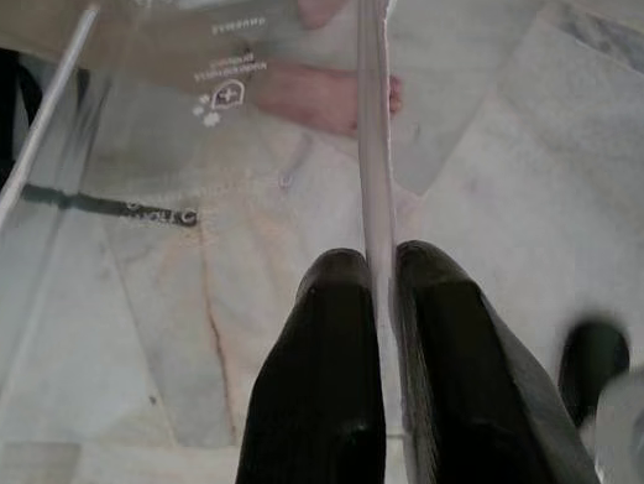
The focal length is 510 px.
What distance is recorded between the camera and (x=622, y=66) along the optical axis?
0.639 meters

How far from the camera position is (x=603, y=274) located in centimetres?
61.5

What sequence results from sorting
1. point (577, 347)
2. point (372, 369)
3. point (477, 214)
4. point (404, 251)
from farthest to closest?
1. point (477, 214)
2. point (577, 347)
3. point (404, 251)
4. point (372, 369)

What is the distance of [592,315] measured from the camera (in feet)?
2.012

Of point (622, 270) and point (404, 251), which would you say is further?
point (622, 270)

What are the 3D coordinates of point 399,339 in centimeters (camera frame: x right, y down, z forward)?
(1.3, 1.6, 8.2)

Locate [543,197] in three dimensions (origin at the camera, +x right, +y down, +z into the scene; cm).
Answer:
(29.0, -5.9, 65.1)

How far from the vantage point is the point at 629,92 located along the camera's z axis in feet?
2.071

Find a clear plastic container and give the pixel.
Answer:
[190, 178]

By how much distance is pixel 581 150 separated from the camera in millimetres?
642

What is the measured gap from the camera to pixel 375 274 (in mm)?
94

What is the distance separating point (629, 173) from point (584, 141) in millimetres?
69

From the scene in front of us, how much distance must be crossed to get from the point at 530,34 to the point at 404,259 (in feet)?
2.363

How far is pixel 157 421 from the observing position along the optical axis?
0.802 m

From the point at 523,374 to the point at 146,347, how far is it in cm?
65.1

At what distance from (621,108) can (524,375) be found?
0.699 m

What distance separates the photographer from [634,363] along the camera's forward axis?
59.3 cm

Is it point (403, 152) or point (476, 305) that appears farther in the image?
point (403, 152)
